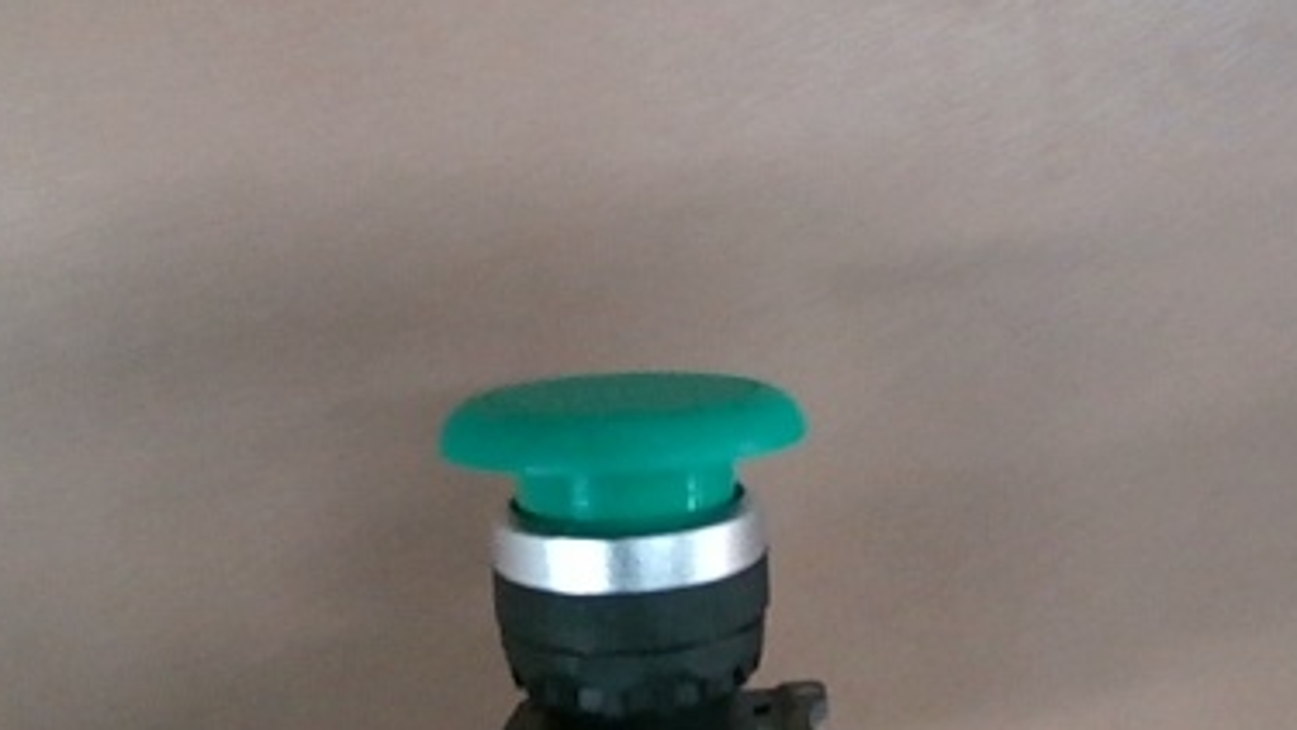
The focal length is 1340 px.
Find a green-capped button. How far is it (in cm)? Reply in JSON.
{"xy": [613, 454], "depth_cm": 13.3}
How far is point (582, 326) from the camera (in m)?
0.22
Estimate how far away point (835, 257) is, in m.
0.22
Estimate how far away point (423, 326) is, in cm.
21.6
